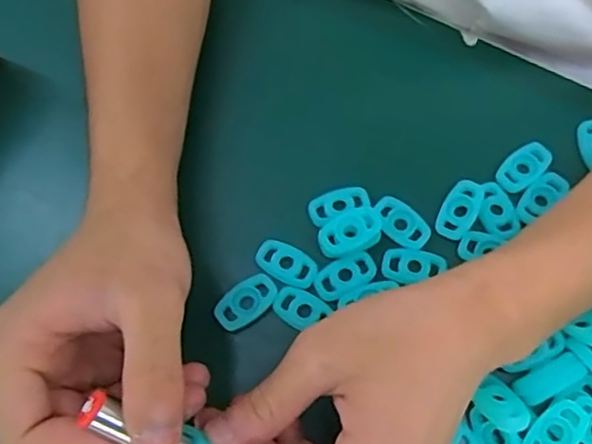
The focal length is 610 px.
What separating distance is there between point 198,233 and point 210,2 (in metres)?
0.135

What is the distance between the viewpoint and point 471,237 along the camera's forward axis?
308 mm

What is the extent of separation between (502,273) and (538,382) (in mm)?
68

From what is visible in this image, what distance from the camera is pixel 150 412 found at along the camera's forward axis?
22.2cm

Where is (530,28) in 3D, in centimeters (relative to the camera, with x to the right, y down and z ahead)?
(13.2, -10.8, 33.8)

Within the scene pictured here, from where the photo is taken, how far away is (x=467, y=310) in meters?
0.235

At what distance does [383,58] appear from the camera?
363 mm

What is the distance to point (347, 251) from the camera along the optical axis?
1.014ft

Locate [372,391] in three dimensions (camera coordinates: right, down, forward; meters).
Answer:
(0.028, 0.061, 0.221)

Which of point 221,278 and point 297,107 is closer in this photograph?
point 221,278

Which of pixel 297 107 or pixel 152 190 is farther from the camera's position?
pixel 297 107

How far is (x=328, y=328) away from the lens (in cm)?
24.2

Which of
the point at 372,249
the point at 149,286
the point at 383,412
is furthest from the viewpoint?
the point at 372,249

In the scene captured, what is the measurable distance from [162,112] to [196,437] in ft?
0.506

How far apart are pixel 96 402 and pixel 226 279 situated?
11.1 centimetres

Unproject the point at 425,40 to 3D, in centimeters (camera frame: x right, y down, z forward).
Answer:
(7.7, -10.9, 36.3)

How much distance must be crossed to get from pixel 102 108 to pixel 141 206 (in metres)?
0.059

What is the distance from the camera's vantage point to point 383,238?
31.3 cm

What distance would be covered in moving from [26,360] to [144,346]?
0.045 metres

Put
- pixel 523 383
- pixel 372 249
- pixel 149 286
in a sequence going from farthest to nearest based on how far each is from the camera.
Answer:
pixel 372 249 > pixel 523 383 > pixel 149 286

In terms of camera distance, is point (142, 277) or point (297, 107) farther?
point (297, 107)

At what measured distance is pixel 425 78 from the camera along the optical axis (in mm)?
362

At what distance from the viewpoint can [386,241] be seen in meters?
0.312
